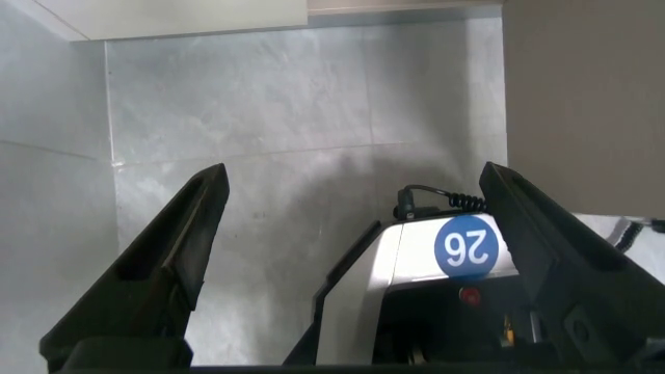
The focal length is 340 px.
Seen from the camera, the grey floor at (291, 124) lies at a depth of 72.9 cm.
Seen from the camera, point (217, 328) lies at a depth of 71.6 cm.
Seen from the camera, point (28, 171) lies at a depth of 50.6 cm.
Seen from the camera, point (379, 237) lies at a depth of 48.5 cm.
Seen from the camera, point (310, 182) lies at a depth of 72.7 cm.
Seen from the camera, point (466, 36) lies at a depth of 75.0 cm.
